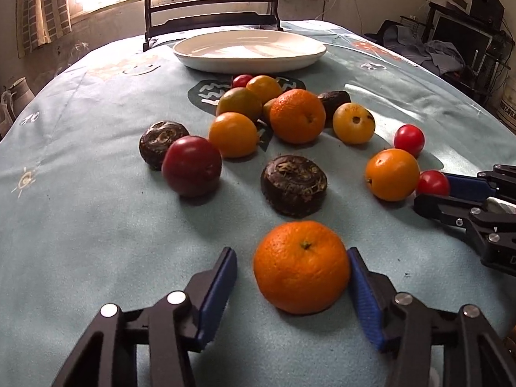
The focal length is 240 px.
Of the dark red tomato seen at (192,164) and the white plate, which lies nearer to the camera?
The dark red tomato.
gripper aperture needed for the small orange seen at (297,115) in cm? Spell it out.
Four centimetres.
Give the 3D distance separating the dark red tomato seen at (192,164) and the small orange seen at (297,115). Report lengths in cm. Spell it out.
Nine centimetres.
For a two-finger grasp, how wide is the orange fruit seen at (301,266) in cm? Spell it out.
Four centimetres.
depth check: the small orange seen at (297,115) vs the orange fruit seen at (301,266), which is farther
The small orange.
